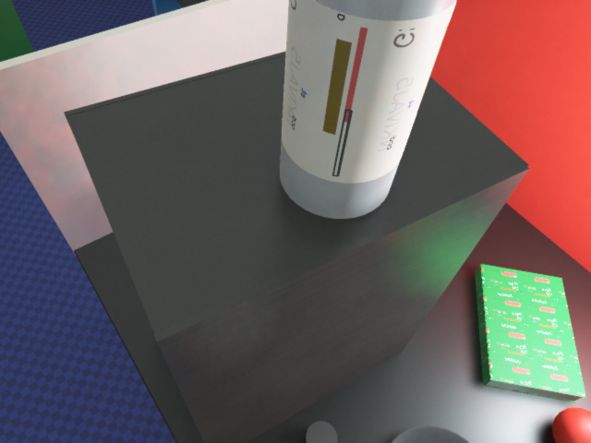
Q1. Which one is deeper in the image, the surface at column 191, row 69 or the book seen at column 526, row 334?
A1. Probably the surface at column 191, row 69.

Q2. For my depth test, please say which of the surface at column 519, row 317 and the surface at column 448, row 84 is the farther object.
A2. It's the surface at column 448, row 84.

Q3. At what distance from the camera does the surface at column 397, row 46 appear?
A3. It's roughly 22.6 cm from the lens.

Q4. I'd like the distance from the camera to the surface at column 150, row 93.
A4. Depth: 40.7 cm.

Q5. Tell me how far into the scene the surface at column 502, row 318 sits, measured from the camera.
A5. Maybe 73.9 cm.

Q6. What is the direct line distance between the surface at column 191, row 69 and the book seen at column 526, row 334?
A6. My estimate is 81.2 cm.

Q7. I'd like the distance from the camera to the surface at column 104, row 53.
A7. Looks like 84.0 cm.

